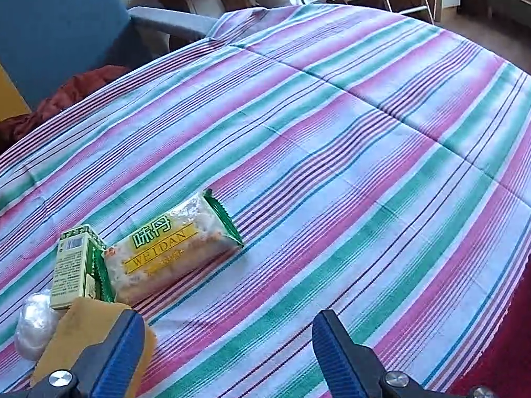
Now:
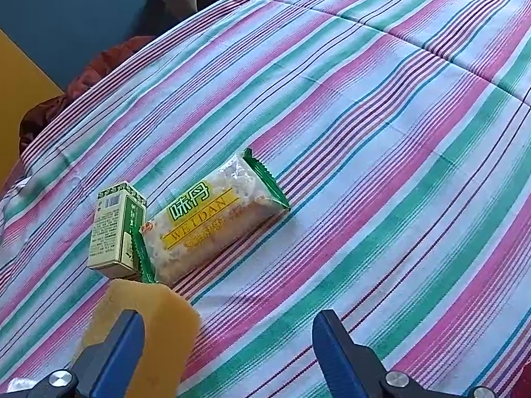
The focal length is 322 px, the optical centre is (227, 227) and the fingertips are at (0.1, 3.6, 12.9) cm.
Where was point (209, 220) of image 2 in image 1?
[169, 250]
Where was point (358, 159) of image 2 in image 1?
[308, 205]
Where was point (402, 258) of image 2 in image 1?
[342, 293]
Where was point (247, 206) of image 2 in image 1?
[205, 240]
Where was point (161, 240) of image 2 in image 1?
[123, 265]
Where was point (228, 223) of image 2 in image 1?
[186, 254]
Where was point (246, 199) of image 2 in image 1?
[204, 234]
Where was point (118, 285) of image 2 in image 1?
[83, 302]
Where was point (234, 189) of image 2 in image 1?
[194, 224]
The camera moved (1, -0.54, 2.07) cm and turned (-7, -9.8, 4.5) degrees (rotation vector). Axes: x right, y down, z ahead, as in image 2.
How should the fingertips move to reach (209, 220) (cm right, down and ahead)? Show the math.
In image 1: (169, 250)
Lens distortion: small
Without the rotation = (169, 250) rotated by (7, 9.8, -4.5) degrees = (225, 213)
Disparity in x = 225 − 209 = 16 px
Pixels from centre = 225 − 227 = -2 px
Depth = (focal length × move right − pixels from centre × move ahead) / disparity = (322 × 1 − (-2) × 2.07) / 16 = (322 − (-4.14)) / 16 = 326.14 / 16 = 20.4 cm
Right of the camera = (x − centre x) × depth / focal length = (209 − 227) × 20.4 / 322 = -1.1 cm
Down from the camera = (y − centre y) × depth / focal length = (220 − 227) × 20.4 / 322 = -0.4 cm
From the fingertips = (right, down, depth) − fingertips = (-1.1, -0.4, 20.4) − (0.1, 3.6, 12.9) = (-1.2, -4.0, 7.5) cm
Would the fingertips close on that exact spot? no
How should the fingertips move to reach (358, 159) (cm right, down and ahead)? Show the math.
In image 1: (308, 205)
Lens distortion: too large to triangulate
Depth by eye ≈ 19.7 cm
Right of the camera ≈ 8.6 cm
Down from the camera ≈ -4.5 cm
From the fingertips = (right, down, depth) − fingertips = (8.6, -4.5, 19.7) − (0.1, 3.6, 12.9) = (8.5, -8.1, 6.8) cm
Would the fingertips close on that exact spot? no
